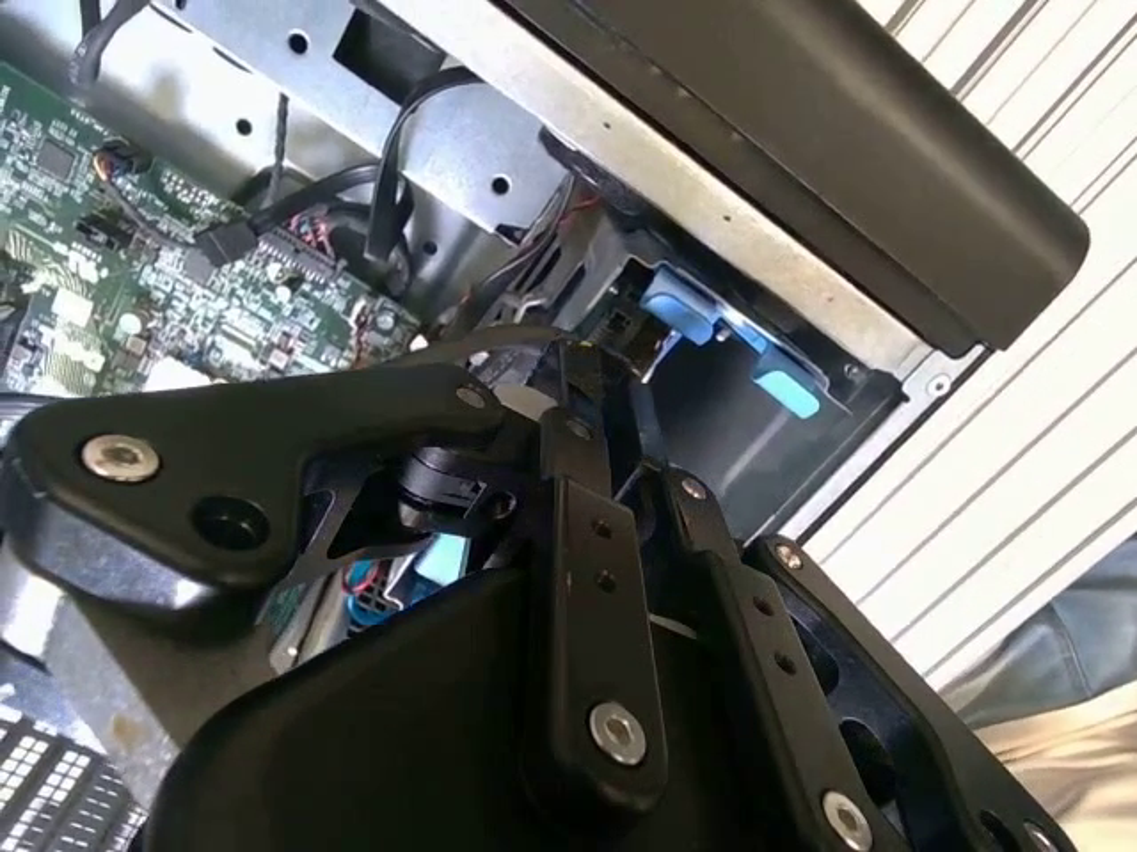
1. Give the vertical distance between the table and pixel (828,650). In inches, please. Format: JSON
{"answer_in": 9}
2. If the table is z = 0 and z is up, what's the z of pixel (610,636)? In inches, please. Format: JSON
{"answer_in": 10}
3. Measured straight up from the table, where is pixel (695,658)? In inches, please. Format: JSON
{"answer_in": 9}
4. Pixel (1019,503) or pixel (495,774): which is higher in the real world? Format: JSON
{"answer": "pixel (495,774)"}
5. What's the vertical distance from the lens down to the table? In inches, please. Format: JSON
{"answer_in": 12}
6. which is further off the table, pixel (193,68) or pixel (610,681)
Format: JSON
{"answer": "pixel (610,681)"}
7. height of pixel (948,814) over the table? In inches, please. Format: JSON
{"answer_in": 10}
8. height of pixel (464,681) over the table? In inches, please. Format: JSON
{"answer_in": 10}
